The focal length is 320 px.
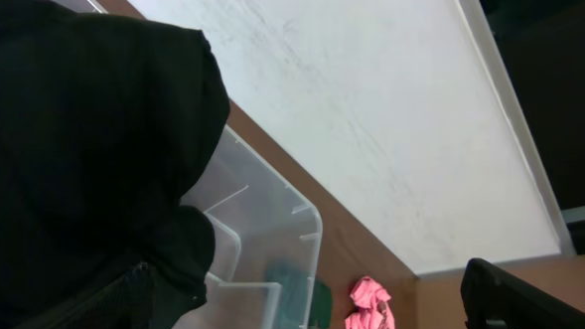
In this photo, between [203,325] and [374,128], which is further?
[374,128]

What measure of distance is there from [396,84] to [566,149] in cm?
39.2

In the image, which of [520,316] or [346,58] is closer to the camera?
[520,316]

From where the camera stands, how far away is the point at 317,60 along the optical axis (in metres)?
0.467

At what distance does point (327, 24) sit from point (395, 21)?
88 mm

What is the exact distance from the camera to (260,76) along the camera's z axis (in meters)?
0.504

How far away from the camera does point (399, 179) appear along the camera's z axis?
0.632 metres

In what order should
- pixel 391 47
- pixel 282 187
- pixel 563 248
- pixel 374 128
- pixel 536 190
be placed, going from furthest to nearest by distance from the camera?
pixel 563 248
pixel 536 190
pixel 374 128
pixel 391 47
pixel 282 187

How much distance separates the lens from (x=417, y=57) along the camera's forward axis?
43.6 cm

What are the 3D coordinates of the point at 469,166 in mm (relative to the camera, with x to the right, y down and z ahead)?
(322, 4, 575)

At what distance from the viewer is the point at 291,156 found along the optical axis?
2.070 feet

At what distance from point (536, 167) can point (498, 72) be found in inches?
9.15

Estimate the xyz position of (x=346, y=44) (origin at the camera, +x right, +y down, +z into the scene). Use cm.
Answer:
(7.4, -16.5, 44.1)

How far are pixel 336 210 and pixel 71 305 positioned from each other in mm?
647

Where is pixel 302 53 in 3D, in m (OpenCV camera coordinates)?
(0.015, -0.160, 0.463)

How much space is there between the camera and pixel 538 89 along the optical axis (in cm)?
51.3

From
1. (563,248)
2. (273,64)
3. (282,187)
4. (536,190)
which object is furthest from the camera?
(563,248)

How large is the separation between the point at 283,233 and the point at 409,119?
28.0 centimetres

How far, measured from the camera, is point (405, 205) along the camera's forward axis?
68.9 cm

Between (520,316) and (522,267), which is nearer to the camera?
(520,316)

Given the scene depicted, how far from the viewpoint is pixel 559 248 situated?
719mm

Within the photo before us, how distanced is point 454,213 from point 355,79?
1.311 feet

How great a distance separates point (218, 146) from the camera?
13.30 inches
